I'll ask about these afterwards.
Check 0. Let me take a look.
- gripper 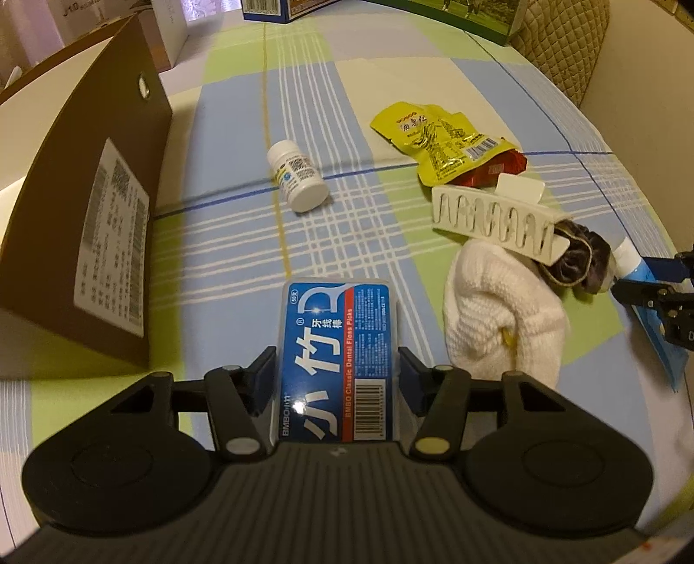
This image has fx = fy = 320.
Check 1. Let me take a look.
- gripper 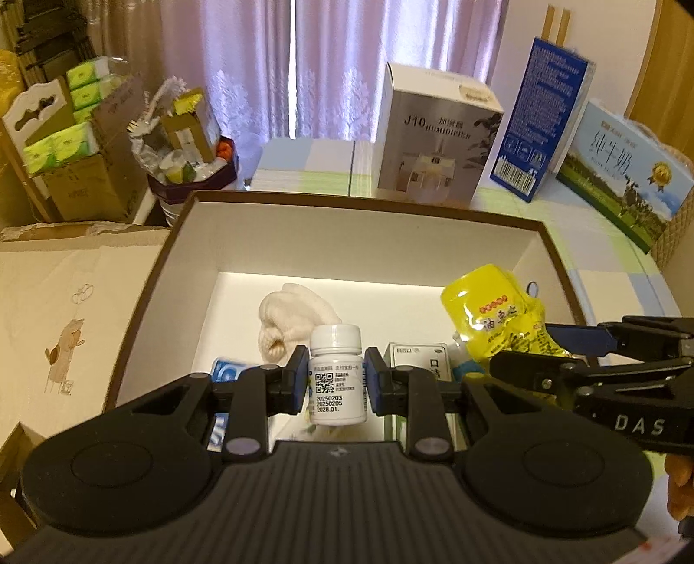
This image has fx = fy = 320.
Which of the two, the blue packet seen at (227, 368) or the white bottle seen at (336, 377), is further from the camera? The blue packet.
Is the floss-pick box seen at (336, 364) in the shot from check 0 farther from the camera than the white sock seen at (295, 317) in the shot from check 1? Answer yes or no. No.
